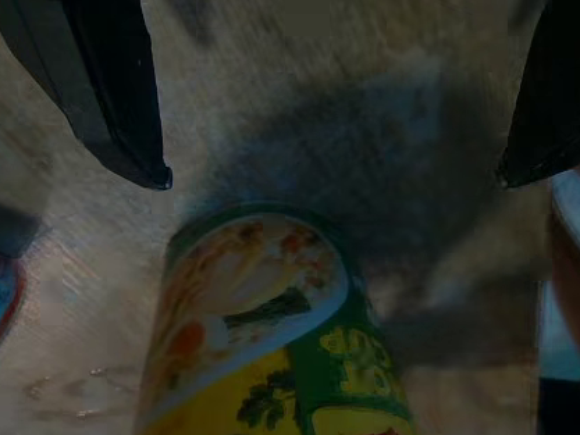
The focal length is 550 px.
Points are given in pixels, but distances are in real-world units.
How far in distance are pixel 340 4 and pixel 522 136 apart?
0.057 meters

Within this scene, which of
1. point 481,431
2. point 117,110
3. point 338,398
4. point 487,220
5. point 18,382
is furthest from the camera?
point 481,431

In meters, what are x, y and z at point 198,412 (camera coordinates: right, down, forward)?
(-0.021, 0.045, 0.126)

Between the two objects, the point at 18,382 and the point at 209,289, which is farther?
the point at 18,382

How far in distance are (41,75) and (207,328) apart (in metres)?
0.085

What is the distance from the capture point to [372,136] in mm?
166

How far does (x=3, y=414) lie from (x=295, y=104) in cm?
22.9

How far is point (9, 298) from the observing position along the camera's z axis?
0.167 metres

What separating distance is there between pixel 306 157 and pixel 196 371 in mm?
72

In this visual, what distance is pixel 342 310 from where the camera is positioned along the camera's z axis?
150 mm

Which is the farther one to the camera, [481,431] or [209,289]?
[481,431]

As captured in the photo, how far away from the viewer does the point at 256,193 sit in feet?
0.586

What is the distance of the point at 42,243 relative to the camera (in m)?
0.184

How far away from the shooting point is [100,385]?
260 mm

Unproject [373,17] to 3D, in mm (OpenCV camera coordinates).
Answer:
(20, -49, 137)

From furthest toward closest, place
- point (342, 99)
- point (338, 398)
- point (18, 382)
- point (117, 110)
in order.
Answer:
1. point (18, 382)
2. point (342, 99)
3. point (338, 398)
4. point (117, 110)

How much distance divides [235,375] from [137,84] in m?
0.071

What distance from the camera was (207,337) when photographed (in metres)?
0.142

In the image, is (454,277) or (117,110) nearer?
(117,110)

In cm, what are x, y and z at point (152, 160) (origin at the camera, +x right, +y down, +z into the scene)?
(-2.6, -1.1, 10.5)

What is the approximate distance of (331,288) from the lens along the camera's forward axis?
0.508ft

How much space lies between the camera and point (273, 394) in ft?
0.408

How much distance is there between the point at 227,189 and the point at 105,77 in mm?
99
